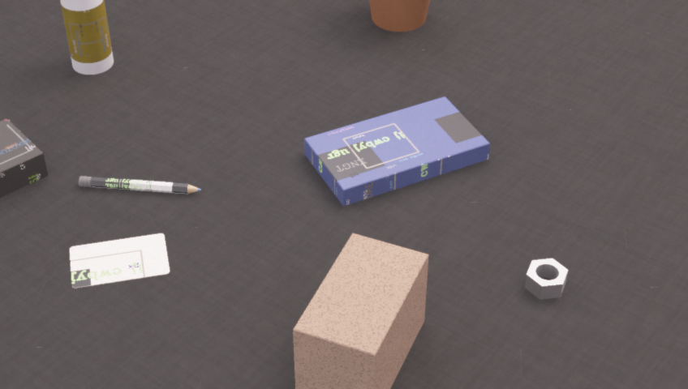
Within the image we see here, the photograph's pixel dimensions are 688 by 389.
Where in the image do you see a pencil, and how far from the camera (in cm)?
(136, 185), 110.4 cm

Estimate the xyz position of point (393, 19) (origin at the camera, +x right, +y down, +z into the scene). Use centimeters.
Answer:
(5.7, -20.1, 131.2)

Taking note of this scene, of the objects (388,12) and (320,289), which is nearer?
(320,289)

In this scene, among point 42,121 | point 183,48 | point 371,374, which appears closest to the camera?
point 371,374

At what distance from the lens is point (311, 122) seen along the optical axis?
46.97 inches

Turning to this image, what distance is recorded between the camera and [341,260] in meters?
0.921

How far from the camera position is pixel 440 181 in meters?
1.121

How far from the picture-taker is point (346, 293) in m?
0.893

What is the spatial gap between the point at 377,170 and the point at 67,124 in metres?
0.336

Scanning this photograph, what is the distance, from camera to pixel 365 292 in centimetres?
89.4

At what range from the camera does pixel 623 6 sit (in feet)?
4.488

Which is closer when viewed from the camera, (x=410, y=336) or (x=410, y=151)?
(x=410, y=336)

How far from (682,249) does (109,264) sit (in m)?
0.520

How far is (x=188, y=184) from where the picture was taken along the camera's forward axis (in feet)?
3.622

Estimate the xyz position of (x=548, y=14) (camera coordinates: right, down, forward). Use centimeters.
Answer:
(24.1, -21.2, 135.3)

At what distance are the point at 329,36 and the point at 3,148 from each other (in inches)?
15.76

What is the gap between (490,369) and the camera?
0.938 meters

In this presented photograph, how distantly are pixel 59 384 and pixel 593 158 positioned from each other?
0.561 m
